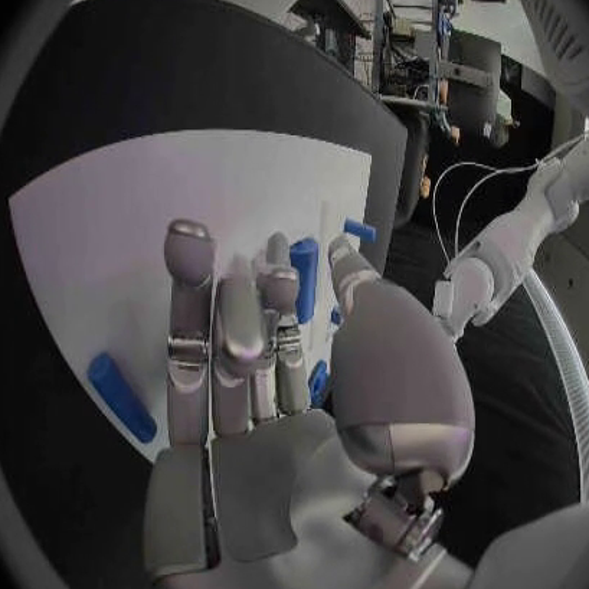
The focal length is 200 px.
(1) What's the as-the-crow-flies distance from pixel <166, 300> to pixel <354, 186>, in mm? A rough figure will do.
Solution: 254 mm
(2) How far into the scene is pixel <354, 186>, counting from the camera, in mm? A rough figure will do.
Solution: 250 mm
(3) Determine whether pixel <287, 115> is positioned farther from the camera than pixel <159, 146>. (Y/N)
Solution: Y
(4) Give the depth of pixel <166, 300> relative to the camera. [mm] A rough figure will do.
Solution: 95 mm
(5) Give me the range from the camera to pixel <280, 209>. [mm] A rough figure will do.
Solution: 148 mm
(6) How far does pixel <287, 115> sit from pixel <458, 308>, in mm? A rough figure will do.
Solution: 342 mm
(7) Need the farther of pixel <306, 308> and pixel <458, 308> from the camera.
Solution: pixel <458, 308>
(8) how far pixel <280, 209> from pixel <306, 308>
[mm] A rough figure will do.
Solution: 71 mm
